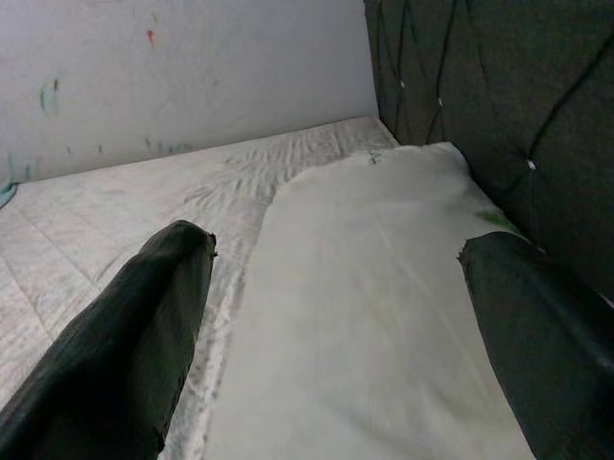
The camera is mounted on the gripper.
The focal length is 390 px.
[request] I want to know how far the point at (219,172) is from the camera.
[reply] 45.2 in
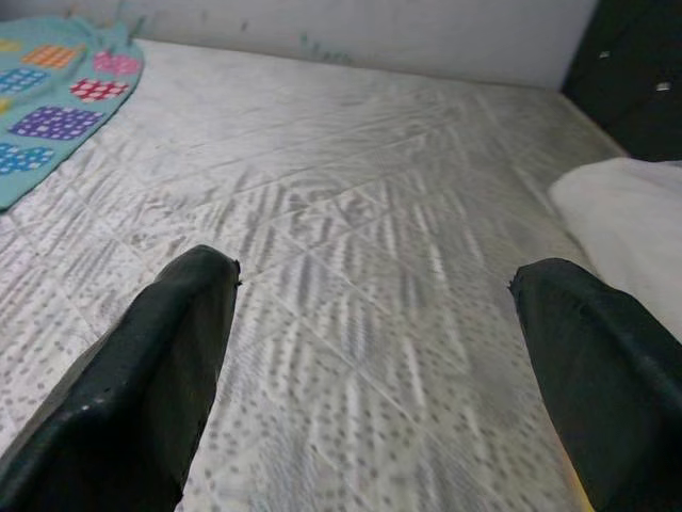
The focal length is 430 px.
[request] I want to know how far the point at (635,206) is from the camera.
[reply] 27.1 in
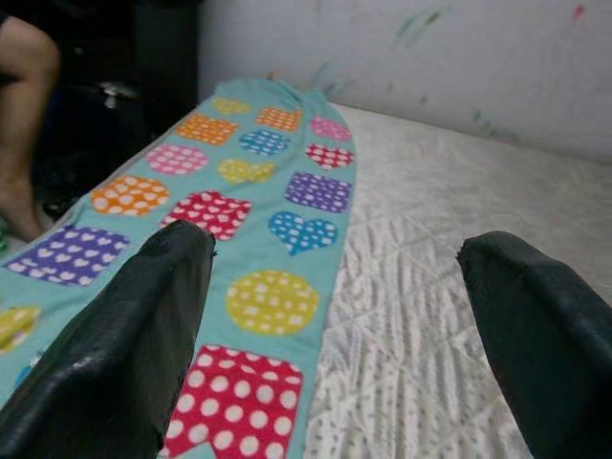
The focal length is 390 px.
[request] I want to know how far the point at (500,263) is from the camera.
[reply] 3.3 in
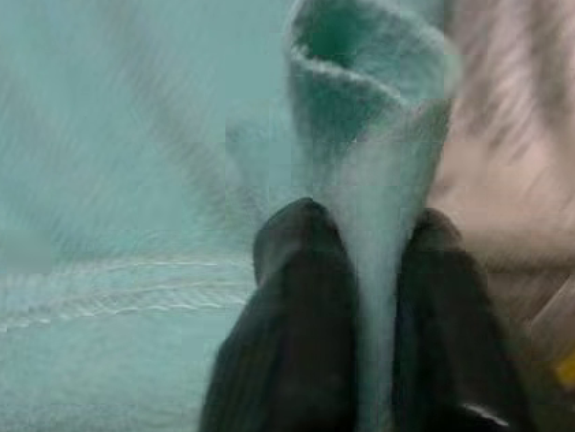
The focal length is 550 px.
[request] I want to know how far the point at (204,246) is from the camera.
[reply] 4.3 in
